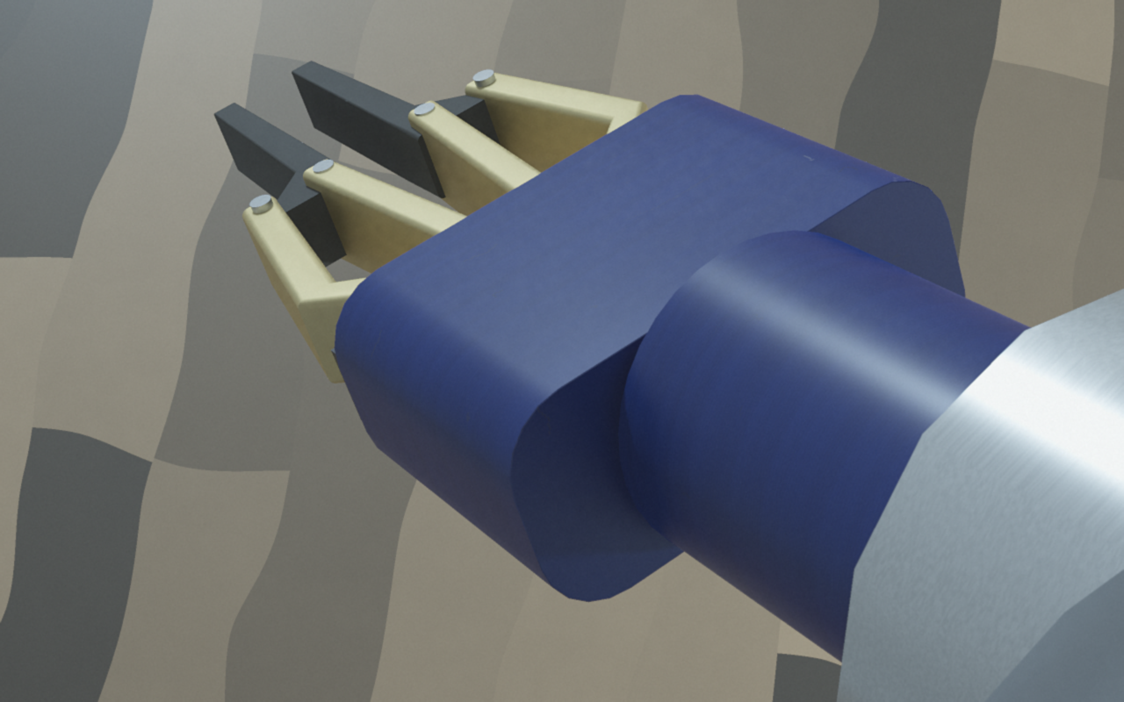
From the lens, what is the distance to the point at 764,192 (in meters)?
0.351

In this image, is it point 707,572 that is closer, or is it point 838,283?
point 838,283

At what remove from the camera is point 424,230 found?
0.397 meters

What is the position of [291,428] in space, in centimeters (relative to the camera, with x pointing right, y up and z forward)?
(-10.8, -3.1, 84.8)

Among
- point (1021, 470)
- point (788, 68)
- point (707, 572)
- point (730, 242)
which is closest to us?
point (1021, 470)

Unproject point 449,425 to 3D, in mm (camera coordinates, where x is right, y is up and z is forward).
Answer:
(-18, -12, 336)

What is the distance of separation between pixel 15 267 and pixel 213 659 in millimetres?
183

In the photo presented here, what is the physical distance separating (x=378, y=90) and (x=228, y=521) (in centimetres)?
40.6

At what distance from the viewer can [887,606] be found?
255mm

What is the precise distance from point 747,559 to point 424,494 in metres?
0.544

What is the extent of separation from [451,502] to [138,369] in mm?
522

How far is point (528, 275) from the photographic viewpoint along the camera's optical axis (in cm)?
35.1

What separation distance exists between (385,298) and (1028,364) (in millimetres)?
135

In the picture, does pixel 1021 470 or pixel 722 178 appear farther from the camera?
pixel 722 178

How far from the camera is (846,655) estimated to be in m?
0.262

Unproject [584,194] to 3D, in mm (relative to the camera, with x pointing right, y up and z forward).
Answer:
(4, 27, 368)

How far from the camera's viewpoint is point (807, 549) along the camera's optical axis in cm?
28.8

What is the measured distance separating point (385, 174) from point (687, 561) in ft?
0.667

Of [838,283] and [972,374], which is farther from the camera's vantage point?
[838,283]

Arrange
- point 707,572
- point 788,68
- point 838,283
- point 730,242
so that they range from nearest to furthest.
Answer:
point 838,283 → point 730,242 → point 707,572 → point 788,68

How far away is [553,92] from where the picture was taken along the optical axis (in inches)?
16.94

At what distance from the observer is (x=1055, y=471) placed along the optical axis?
0.798ft

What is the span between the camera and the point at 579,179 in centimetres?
37.3
